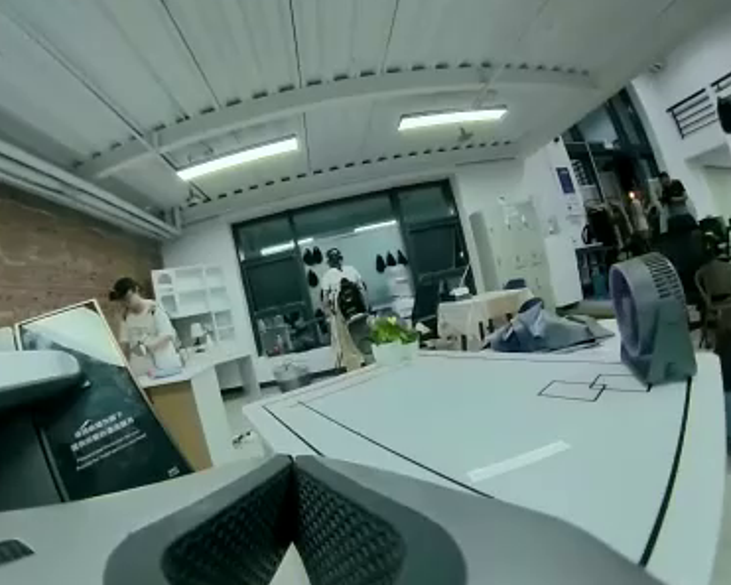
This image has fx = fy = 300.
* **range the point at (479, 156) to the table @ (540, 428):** 5.21 meters
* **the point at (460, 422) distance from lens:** 0.44 meters
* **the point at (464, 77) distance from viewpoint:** 2.60 meters
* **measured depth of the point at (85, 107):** 1.48 meters
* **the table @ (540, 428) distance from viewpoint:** 0.37 meters
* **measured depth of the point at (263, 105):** 2.31 meters
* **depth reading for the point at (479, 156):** 4.70 meters
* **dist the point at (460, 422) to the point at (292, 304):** 4.20 meters
